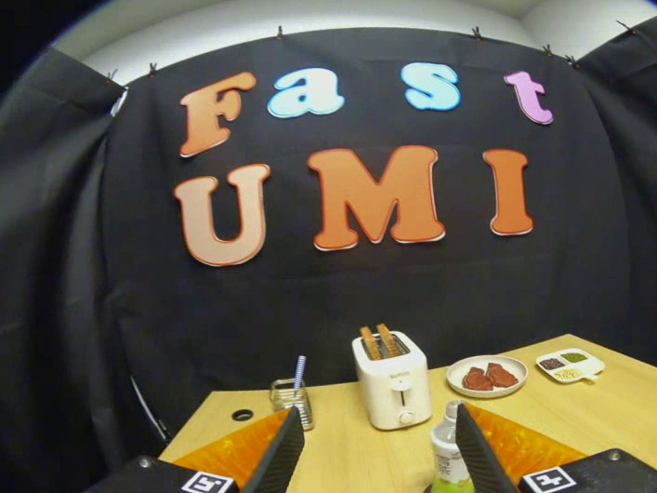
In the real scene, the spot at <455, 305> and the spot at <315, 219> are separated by 456 mm, point to point.
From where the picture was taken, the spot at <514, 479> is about 54 mm away.
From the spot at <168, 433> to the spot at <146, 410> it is 129 mm.
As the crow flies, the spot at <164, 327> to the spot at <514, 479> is 923 mm.
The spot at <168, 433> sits 745 mm from the camera.
